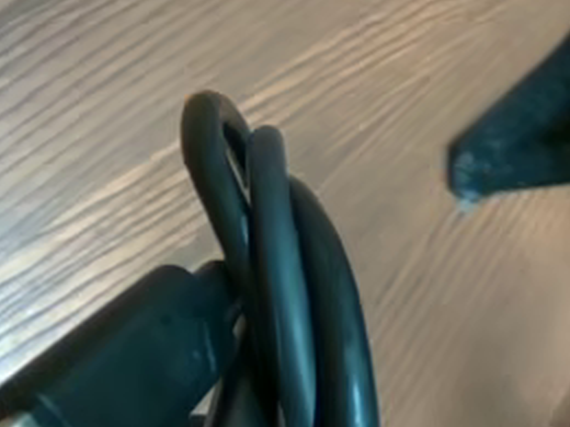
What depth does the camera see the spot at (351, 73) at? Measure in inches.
22.3 inches.
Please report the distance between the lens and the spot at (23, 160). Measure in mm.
Approximately 413 millimetres.
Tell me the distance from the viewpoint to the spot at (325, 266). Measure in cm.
I'd say 8.8 centimetres.
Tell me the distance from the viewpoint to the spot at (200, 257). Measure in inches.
It's 17.4 inches away.
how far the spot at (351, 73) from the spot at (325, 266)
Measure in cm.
Around 49.5 centimetres.
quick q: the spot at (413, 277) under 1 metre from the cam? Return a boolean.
true
